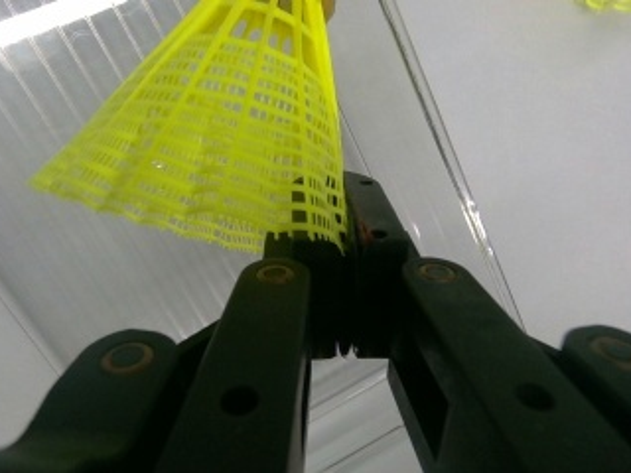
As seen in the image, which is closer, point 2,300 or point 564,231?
point 2,300

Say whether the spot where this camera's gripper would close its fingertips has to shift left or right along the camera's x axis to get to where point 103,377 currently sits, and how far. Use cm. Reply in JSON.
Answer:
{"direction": "left", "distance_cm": 3.2}

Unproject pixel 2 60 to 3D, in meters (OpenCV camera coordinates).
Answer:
(-0.111, -0.063, 0.149)

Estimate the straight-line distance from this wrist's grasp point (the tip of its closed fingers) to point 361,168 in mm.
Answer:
81

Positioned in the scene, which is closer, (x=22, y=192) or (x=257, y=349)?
(x=257, y=349)

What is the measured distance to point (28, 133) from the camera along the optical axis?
0.15 meters

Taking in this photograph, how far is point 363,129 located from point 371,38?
0.04 m

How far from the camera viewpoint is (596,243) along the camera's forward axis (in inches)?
8.54

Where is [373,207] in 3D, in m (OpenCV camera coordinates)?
(0.013, -0.007, 0.099)

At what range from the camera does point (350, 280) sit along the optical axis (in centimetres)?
8.9

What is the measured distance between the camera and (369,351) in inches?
3.56

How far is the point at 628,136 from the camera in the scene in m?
0.21

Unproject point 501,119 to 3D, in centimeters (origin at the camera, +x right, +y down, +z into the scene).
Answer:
(8.3, -5.3, 19.3)

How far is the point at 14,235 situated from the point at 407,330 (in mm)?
156

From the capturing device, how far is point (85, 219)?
0.540 feet

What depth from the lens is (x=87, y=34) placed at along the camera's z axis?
153 mm

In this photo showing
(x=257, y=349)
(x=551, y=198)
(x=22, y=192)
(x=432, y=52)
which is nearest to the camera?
(x=257, y=349)

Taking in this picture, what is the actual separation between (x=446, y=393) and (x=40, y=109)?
0.546 ft

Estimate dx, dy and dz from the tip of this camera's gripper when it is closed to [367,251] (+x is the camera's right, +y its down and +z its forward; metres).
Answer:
(0.007, 0.007, -0.024)

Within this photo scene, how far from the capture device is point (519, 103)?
7.59 inches

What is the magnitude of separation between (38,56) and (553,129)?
8.48 inches

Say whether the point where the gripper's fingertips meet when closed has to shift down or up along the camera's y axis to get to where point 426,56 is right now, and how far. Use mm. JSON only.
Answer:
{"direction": "up", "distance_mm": 71}

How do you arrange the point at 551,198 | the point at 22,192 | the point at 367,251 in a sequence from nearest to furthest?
1. the point at 367,251
2. the point at 22,192
3. the point at 551,198

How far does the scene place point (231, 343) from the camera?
0.203 feet

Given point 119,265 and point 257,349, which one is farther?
point 119,265

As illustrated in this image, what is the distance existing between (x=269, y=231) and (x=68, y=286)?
0.11 metres

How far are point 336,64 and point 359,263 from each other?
0.11 metres
